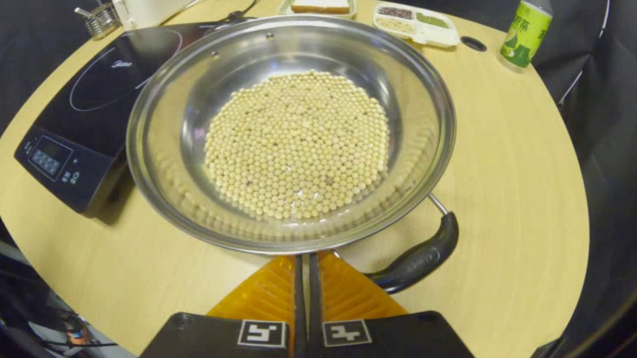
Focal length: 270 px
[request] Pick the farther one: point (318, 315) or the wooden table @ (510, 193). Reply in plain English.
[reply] Farther: the wooden table @ (510, 193)
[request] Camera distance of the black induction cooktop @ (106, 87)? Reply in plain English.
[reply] The black induction cooktop @ (106, 87) sits about 23.5 centimetres away.
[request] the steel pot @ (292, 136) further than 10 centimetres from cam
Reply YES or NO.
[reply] YES
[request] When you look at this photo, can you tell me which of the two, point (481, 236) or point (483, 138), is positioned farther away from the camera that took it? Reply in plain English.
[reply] Point (483, 138) sits farther back.
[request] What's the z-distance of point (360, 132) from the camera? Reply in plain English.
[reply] Somewhere near 22.7 centimetres.
